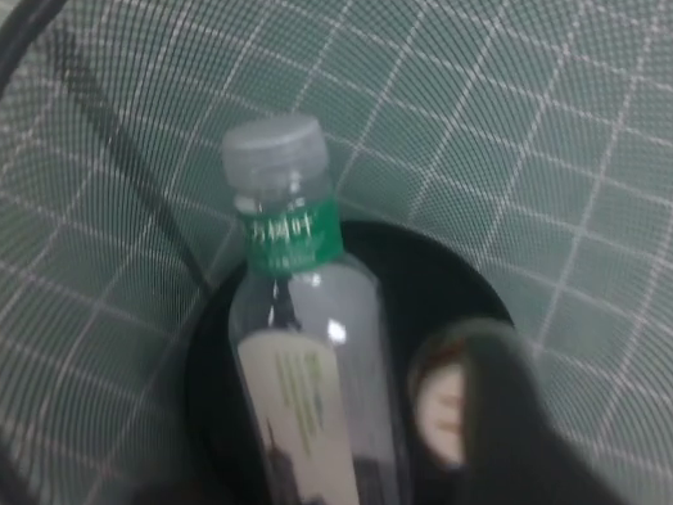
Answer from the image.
Point (385, 140) has a depth from the camera of 48.9cm.
The 3D distance between point (496, 279) and point (203, 147) comes to 19.7cm.
The distance between the lens and point (203, 147) is 48.5cm.
Judging by eye, point (615, 53) is 51.5cm from the camera.
